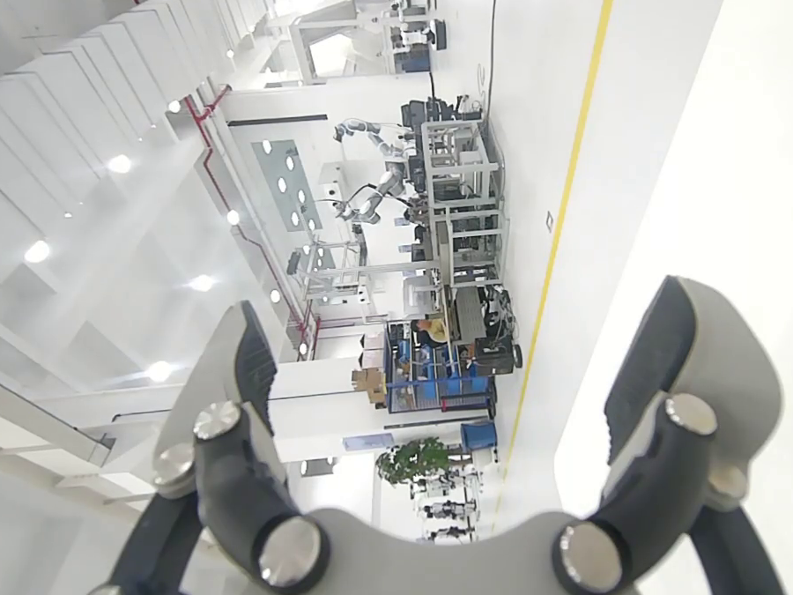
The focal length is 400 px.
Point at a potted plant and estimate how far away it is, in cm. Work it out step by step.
Pixel: (424, 456)
Edges: (377, 471), (447, 449)
Size in pixels = sqrt((447 - 377)^2 + (471 - 449)^2) = 73 px
True size ≈ 109.6 cm
Depth = focal length * true size / size in pixels = 400 * 109.6 / 73 = 600.5 cm
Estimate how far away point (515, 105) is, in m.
3.31
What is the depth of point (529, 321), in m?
3.64
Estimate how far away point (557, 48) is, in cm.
233.9
